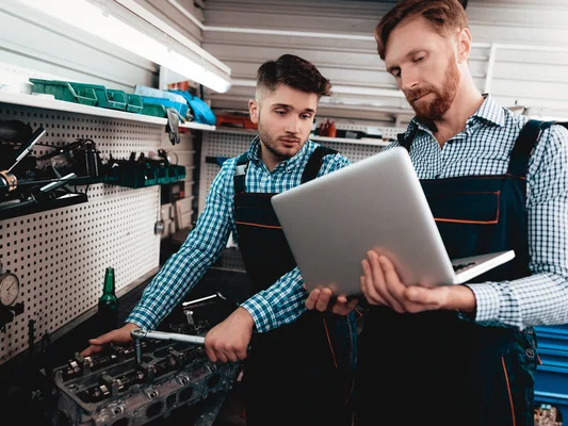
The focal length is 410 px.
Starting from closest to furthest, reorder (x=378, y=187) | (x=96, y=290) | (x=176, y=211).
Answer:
(x=378, y=187)
(x=96, y=290)
(x=176, y=211)

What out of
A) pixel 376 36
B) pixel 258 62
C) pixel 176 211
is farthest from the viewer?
pixel 258 62

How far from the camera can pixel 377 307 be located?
1.26 m

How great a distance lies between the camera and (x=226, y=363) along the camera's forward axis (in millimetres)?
1277

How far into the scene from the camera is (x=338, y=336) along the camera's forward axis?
4.87 feet

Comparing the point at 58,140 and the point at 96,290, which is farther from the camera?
the point at 96,290

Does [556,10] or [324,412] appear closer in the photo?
[324,412]

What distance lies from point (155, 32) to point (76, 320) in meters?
1.33

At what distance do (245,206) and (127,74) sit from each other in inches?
58.4

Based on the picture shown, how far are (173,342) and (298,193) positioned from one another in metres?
0.68

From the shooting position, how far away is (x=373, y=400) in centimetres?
122

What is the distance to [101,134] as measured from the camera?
6.71 feet

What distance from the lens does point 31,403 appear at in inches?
44.5

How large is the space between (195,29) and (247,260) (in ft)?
9.44

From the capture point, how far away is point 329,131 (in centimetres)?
344

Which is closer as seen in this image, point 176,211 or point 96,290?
point 96,290

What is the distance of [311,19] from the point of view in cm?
384

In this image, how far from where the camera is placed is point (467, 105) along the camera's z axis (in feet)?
3.74

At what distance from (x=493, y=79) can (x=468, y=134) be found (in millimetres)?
3145

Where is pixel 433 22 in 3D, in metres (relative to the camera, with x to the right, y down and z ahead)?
(0.39, -0.50, 1.06)

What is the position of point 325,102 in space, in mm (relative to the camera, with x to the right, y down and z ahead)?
(356, -945, 3483)

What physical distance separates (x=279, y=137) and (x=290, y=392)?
3.11 ft

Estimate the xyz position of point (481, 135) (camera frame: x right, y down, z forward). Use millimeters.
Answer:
(531, -208, 1092)
